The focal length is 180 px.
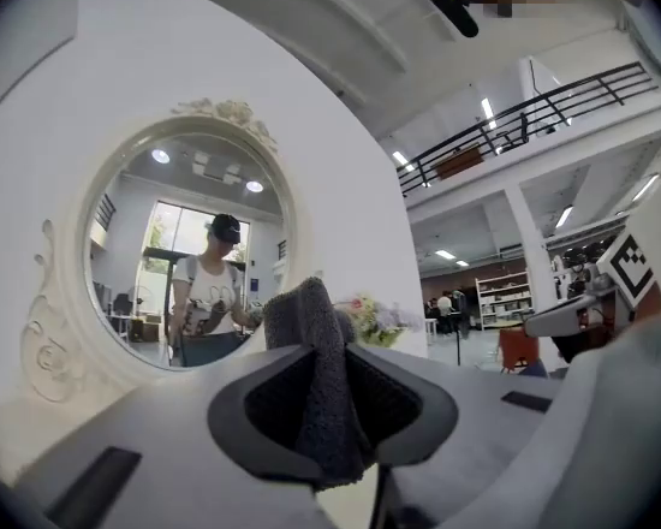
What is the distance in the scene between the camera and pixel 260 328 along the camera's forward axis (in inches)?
14.53

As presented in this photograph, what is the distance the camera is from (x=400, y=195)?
1141 mm

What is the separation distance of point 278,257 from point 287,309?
0.338 meters

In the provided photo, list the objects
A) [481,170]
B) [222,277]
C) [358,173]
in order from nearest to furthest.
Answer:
[222,277] < [358,173] < [481,170]

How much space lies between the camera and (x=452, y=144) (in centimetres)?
270.4

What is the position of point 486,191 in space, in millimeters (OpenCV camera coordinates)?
(2235, -1007, 2007)

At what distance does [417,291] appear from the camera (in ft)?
3.095

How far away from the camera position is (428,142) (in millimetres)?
3866

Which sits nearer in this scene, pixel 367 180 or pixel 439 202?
pixel 367 180

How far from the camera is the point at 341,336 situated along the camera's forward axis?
4.33 inches

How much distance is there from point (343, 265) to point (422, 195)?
116.13 inches

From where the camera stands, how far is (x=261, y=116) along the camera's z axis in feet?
1.443

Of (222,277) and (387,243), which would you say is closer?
(222,277)

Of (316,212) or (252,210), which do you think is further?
(316,212)

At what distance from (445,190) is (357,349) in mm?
3192

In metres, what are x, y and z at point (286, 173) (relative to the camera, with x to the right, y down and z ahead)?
(-0.124, -0.256, 0.466)

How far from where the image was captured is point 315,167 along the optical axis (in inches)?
22.48

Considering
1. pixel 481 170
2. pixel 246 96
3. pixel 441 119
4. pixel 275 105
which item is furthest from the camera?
pixel 441 119

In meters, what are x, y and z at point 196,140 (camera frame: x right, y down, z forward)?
(-0.351, -0.321, 0.344)

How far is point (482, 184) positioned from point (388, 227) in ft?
8.084

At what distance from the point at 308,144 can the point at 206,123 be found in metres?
0.347

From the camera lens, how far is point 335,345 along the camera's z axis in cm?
10.4

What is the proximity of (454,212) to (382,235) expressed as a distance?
261.0 centimetres
